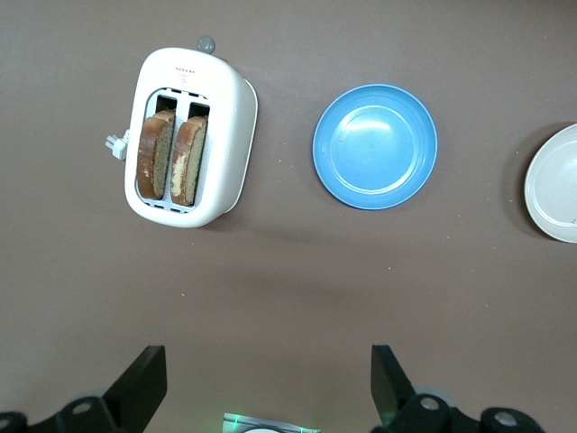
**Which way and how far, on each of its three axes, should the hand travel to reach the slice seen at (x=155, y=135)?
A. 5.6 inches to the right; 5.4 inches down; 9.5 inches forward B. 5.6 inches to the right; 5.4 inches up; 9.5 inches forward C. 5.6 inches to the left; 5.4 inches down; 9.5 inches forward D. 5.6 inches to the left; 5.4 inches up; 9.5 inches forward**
D

